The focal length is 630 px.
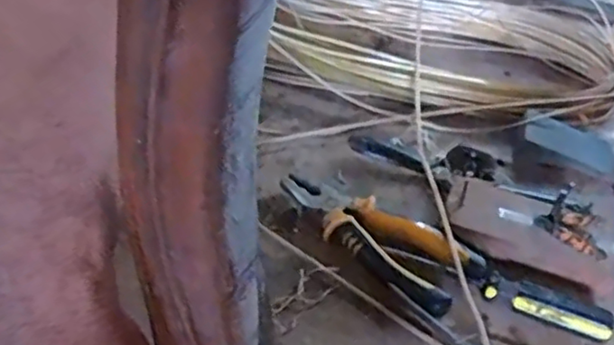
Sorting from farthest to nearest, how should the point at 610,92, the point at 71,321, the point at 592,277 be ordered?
1. the point at 610,92
2. the point at 592,277
3. the point at 71,321

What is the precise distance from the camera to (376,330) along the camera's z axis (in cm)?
41.7

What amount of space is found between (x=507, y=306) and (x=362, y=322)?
0.103 metres

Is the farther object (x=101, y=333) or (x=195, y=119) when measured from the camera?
(x=101, y=333)

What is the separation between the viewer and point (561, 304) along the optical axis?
0.429 m

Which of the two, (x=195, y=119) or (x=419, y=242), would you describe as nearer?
(x=195, y=119)

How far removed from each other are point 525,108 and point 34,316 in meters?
0.493

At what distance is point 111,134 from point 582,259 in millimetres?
362

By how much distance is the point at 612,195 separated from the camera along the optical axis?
540 mm

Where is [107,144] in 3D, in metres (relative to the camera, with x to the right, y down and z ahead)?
(-0.072, -0.010, 0.228)

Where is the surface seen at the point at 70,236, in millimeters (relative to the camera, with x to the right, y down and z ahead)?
(-81, 22, 215)

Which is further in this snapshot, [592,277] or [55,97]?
[592,277]

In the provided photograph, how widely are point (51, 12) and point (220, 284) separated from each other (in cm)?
11.6

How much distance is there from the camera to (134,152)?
19.3 cm

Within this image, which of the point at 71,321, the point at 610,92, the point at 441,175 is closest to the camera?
the point at 71,321

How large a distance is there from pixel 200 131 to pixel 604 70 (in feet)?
1.947

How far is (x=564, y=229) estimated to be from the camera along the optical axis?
0.469 m

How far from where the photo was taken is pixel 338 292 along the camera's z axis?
1.424 ft

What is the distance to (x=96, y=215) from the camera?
22.3 cm

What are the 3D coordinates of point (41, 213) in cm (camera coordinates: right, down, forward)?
(-9.0, 1.4, 21.4)

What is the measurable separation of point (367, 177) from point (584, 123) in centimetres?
23.4

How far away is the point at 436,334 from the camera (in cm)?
41.3

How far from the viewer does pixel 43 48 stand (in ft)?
0.741
